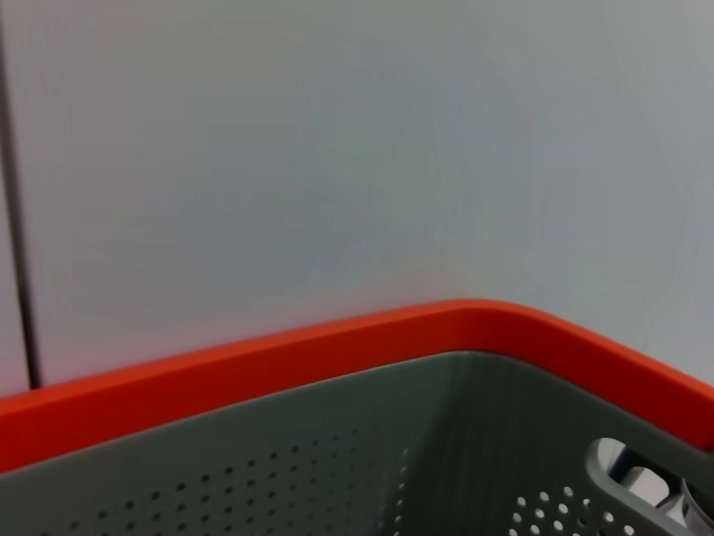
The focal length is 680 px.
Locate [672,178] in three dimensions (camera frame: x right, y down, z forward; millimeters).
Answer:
(201, -59, 429)

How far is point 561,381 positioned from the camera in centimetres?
31.2

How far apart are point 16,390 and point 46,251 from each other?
5.0cm

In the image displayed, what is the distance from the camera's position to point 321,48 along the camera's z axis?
0.811 feet

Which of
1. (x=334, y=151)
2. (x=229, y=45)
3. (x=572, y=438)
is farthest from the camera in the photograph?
(x=572, y=438)

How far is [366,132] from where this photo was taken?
273mm

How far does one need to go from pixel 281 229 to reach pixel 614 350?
6.05 inches

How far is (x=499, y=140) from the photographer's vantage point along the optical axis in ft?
1.050

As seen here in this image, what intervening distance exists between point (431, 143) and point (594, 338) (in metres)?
0.113

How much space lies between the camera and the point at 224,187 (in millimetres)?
247

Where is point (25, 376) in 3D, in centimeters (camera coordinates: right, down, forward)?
(-10.9, 3.5, 23.1)

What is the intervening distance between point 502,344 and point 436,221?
68mm

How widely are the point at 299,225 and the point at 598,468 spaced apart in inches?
7.00

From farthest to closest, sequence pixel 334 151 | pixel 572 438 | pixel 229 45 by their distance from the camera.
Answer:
pixel 572 438 > pixel 334 151 > pixel 229 45

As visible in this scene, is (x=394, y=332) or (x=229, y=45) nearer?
(x=229, y=45)

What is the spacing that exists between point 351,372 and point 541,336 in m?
0.091

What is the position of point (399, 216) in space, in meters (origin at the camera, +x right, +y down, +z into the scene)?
(0.022, -0.025, 0.302)

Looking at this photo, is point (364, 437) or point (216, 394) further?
point (364, 437)

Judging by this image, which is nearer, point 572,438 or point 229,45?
point 229,45

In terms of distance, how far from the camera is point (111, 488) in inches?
9.89

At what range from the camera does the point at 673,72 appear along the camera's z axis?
0.385 m

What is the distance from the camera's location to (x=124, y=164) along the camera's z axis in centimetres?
22.3

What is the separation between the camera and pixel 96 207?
0.734 ft
